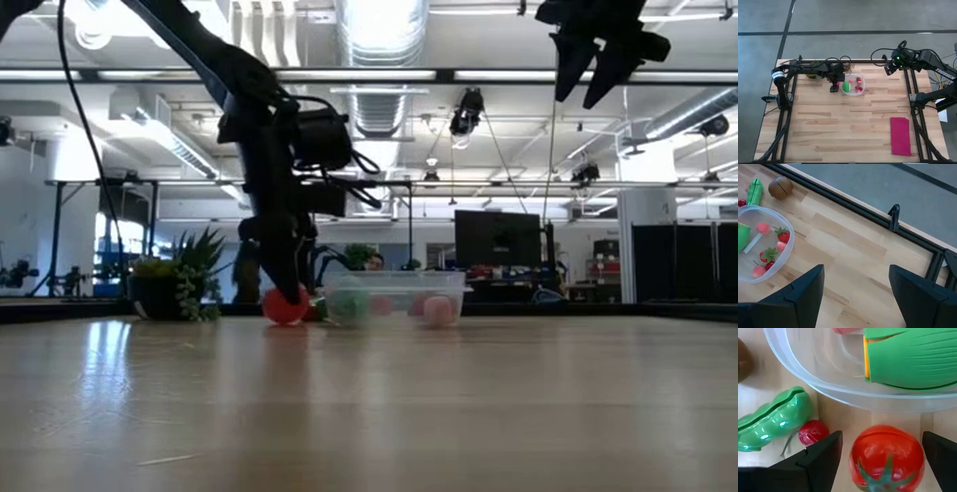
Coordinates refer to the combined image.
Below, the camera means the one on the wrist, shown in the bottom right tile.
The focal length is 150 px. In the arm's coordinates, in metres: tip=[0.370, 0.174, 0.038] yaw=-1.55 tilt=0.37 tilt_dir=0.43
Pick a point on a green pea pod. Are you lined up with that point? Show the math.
Green pea pod: pixel (768, 423)
Where the gripper would land: (883, 437)
Gap right in the image ≈ -0.092 m
Gap up in the image ≈ 0.009 m
Image right, in the arm's axes = (cos(yaw), sin(yaw)) = (cos(-1.55), sin(-1.55)) = (0.021, -1.000)
Image up, in the arm's axes = (-sin(yaw), cos(yaw)) = (1.000, 0.021)
Move = gap right · image right + gap up · image up = -0.092 · (0.021, -1.000) + 0.009 · (1.000, 0.021) = (0.007, 0.092) m
Goal = tip + move = (0.370, 0.174) + (0.007, 0.092) = (0.377, 0.266) m
Distance to move = √(0.007² + 0.092²) = 0.092 m
Lined up (within 0.02 m)? 0.092 ≥ 0.02, so no
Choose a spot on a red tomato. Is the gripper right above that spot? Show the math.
Red tomato: pixel (887, 458)
Where the gripper would land: (883, 437)
Gap right in the image ≈ 0.004 m
Gap up in the image ≈ -0.009 m
Image right, in the arm's axes = (cos(yaw), sin(yaw)) = (cos(-1.55), sin(-1.55)) = (0.021, -1.000)
Image up, in the arm's axes = (-sin(yaw), cos(yaw)) = (1.000, 0.021)
Move = gap right · image right + gap up · image up = 0.004 · (0.021, -1.000) + (-0.009) · (1.000, 0.021) = (-0.009, -0.004) m
Goal = tip + move = (0.370, 0.174) + (-0.009, -0.004) = (0.361, 0.170) m
Distance to move = √((-0.009)² + (-0.004)²) = 0.010 m
Lined up (within 0.02 m)? 0.010 < 0.02, so yes
